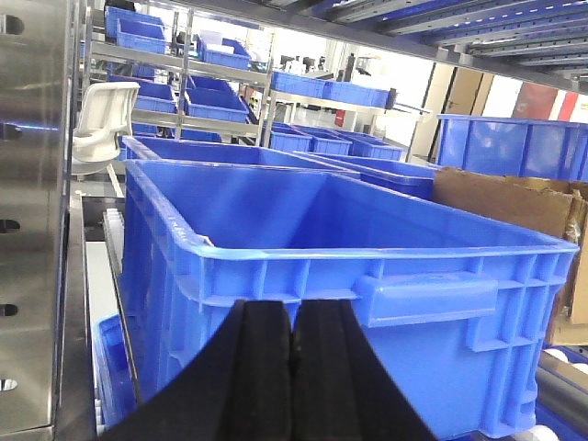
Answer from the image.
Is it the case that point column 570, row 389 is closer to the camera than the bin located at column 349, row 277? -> no
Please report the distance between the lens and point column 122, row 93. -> 2275 millimeters or so.
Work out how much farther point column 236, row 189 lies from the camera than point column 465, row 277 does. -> My estimate is 356 millimeters.
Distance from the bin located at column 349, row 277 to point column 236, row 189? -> ~407 millimeters
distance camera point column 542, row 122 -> 1123 millimeters.
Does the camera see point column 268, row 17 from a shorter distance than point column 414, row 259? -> no
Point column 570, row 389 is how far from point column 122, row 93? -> Just about 2207 millimeters.
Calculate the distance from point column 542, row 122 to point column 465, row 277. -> Just about 983 millimeters.
